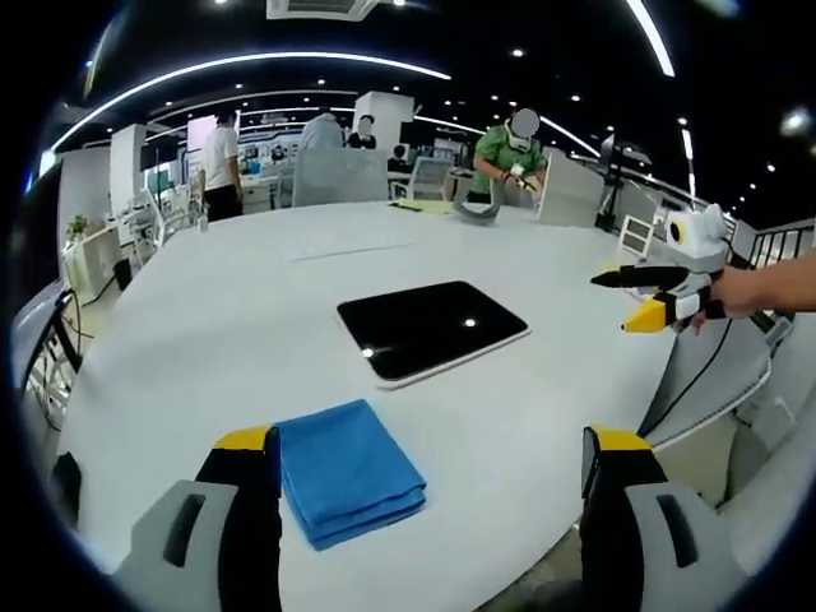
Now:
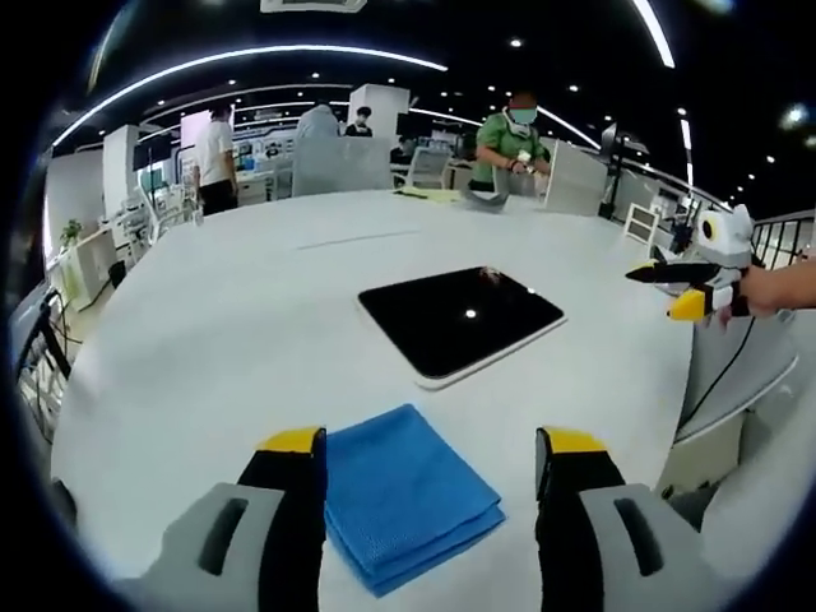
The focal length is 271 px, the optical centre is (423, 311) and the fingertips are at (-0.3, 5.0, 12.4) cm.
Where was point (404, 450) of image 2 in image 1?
[353, 437]
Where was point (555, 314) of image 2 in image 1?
[519, 326]
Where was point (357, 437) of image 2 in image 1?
[316, 423]
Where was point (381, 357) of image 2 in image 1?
[351, 363]
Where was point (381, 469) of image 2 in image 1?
[332, 451]
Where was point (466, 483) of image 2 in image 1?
[397, 468]
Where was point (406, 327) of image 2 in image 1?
[375, 335]
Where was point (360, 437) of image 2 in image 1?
[318, 423]
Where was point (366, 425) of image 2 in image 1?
[324, 413]
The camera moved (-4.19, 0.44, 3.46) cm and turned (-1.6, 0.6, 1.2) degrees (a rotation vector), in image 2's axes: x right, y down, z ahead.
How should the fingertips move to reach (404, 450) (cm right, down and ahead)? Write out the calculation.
In image 1: (353, 437)
Lens distortion: too large to triangulate
Depth ≈ 15.3 cm
Right of the camera ≈ -1.2 cm
Down from the camera ≈ 8.7 cm
From the fingertips = (right, down, depth) - fingertips = (-1.2, 8.7, 15.3) - (-0.3, 5.0, 12.4) = (-0.9, 3.7, 2.9) cm
Would closing now pinch that exact spot? no
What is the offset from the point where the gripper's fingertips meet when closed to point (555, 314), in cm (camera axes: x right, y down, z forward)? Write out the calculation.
In image 1: (519, 326)
Lens distortion: too large to triangulate
Depth ≈ 32.3 cm
Right of the camera ≈ 17.1 cm
Down from the camera ≈ 0.3 cm
From the fingertips = (right, down, depth) - fingertips = (17.1, 0.3, 32.3) - (-0.3, 5.0, 12.4) = (17.4, -4.7, 19.9) cm
Would closing now pinch that exact spot? no
